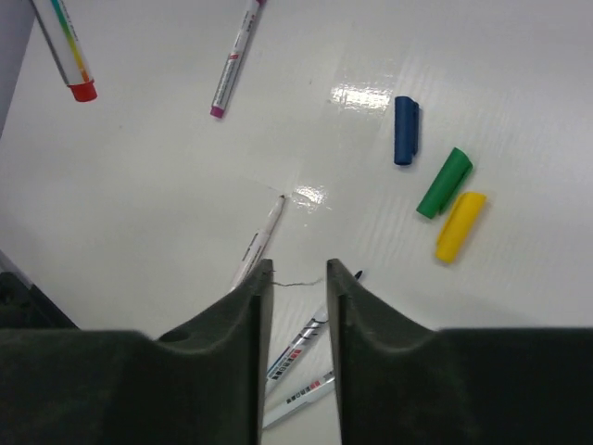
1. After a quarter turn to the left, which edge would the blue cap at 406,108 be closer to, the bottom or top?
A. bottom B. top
B
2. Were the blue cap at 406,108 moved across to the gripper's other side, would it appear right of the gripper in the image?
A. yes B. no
B
